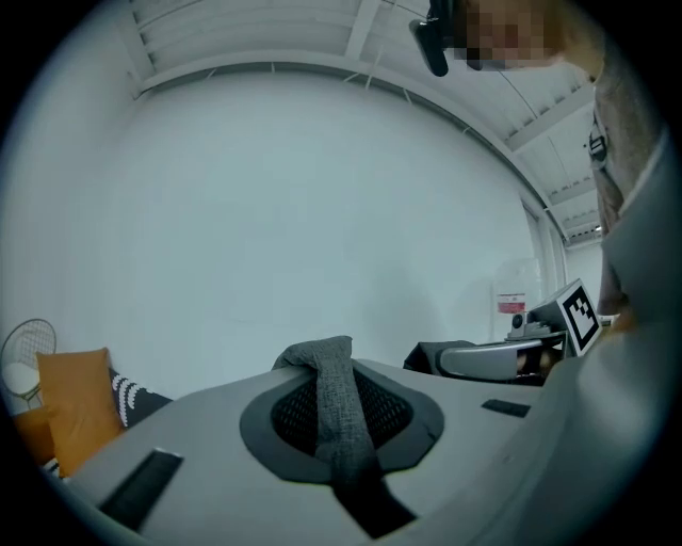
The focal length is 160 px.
- proximity winner the point at (469, 173) vs the point at (399, 180): the point at (399, 180)
- proximity winner the point at (363, 315) vs the point at (375, 179): the point at (363, 315)
- proximity winner the point at (451, 186) vs the point at (273, 156): the point at (273, 156)
- measured depth of the point at (293, 176): 594 mm
- dist the point at (451, 186) to the point at (399, 180): 429 mm
